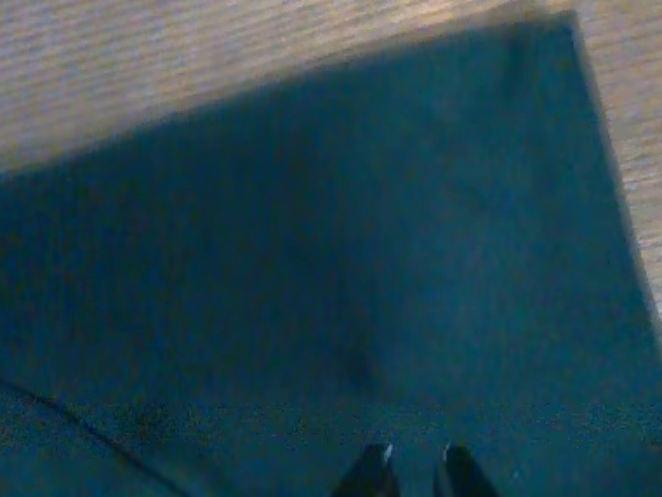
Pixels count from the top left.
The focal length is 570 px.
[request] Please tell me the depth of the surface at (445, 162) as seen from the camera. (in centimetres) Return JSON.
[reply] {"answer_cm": 13.2}
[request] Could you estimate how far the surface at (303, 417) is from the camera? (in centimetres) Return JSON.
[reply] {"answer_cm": 13.8}
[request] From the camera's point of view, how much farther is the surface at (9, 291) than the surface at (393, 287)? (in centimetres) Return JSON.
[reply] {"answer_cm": 2.2}
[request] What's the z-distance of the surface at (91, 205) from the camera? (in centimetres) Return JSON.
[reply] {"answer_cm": 15.1}
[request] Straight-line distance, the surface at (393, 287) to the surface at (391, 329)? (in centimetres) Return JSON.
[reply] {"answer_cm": 1.0}
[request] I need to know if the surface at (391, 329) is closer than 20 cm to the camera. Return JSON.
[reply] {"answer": true}
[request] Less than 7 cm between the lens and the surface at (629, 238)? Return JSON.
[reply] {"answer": false}
